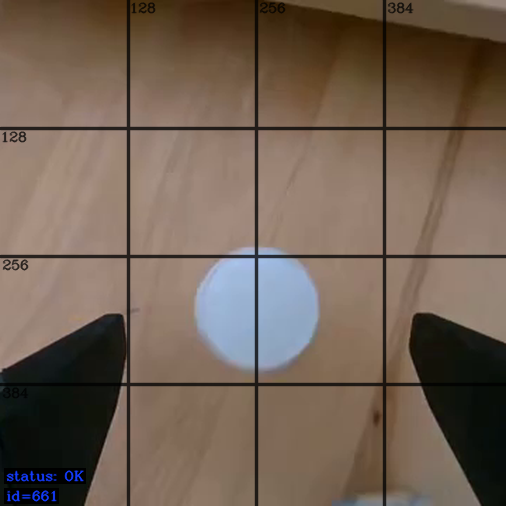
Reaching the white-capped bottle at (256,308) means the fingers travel 0cm to the left, 1cm up and 1cm back.
